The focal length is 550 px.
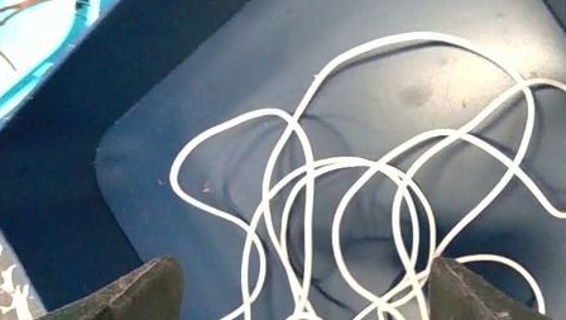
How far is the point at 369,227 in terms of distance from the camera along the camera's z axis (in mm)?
195

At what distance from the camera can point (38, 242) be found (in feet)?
0.658

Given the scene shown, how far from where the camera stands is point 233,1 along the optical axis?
0.202 meters

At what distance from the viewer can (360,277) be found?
7.77 inches

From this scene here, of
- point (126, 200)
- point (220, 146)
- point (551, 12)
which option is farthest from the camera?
point (126, 200)

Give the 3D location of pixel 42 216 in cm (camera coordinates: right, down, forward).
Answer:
(-8.8, 2.1, 20.9)

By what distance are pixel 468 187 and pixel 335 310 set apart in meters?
0.067

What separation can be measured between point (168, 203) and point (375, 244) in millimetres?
89

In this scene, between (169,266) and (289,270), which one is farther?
(289,270)

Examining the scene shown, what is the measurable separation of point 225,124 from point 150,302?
86 millimetres

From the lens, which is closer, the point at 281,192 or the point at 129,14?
the point at 129,14

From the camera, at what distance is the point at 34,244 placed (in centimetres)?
19.9

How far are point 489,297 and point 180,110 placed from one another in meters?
0.153

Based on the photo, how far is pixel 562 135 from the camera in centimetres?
16.7

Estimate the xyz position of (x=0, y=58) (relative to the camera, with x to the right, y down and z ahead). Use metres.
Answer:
(-0.126, -0.045, 0.261)

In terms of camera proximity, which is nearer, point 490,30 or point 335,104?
point 490,30

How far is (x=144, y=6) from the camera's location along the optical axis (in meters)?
0.173

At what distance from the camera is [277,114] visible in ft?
0.674

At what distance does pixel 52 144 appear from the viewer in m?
0.216

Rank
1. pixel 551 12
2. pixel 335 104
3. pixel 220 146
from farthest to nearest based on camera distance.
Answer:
pixel 220 146 > pixel 335 104 > pixel 551 12

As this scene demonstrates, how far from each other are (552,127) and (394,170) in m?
0.053

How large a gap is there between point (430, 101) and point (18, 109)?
134 mm

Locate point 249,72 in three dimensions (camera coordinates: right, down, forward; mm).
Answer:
(-12, -32, 211)
